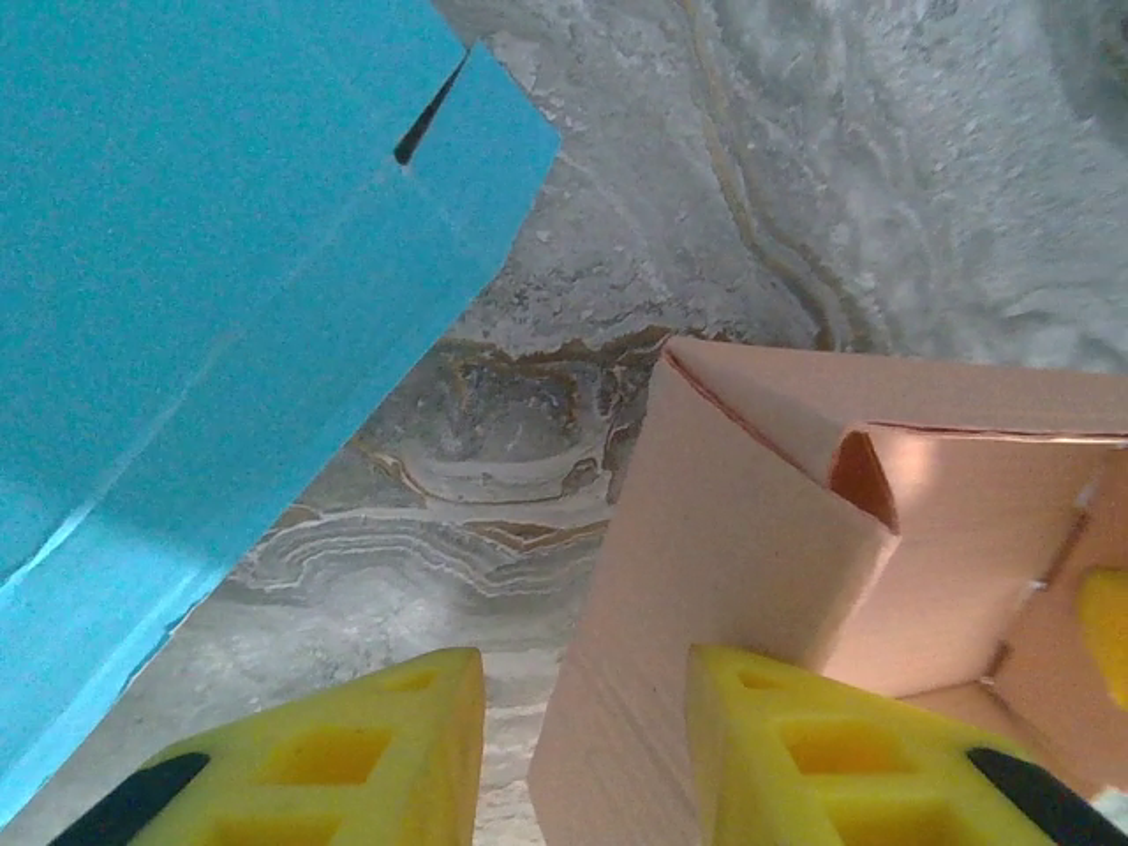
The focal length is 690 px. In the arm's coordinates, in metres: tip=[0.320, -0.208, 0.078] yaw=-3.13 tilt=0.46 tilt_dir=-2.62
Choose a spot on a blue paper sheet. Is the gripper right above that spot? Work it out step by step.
Blue paper sheet: at (230, 268)
Spot straight below the gripper: (466, 525)
Gap right in the image ≈ -0.039 m
Gap up in the image ≈ 0.054 m
Image right, in the arm's axes = (cos(yaw), sin(yaw)) = (cos(-3.13), sin(-3.13)) = (-1.000, -0.012)
Image up, in the arm's axes = (-sin(yaw), cos(yaw)) = (0.012, -1.000)
Move = gap right · image right + gap up · image up = -0.039 · (-1.000, -0.012) + 0.054 · (0.012, -1.000) = (0.040, -0.054) m
Target = tip + move = (0.320, -0.208) + (0.040, -0.054) = (0.360, -0.262) m
Distance to move = √(0.040² + (-0.054)²) = 0.067 m
Lined up (within 0.02 m)? 0.067 ≥ 0.02, so no
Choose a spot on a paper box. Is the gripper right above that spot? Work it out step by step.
Paper box: at (859, 519)
Spot straight below the gripper: (466, 525)
Gap right in the image ≈ 0.021 m
Gap up in the image ≈ 0.029 m
Image right, in the arm's axes = (cos(yaw), sin(yaw)) = (cos(-3.13), sin(-3.13)) = (-1.000, -0.012)
Image up, in the arm's axes = (-sin(yaw), cos(yaw)) = (0.012, -1.000)
Move = gap right · image right + gap up · image up = 0.021 · (-1.000, -0.012) + 0.029 · (0.012, -1.000) = (-0.021, -0.029) m
Target = tip + move = (0.320, -0.208) + (-0.021, -0.029) = (0.299, -0.237) m
Distance to move = √((-0.021)² + (-0.029)²) = 0.036 m
Lined up (within 0.02 m)? 0.036 ≥ 0.02, so no
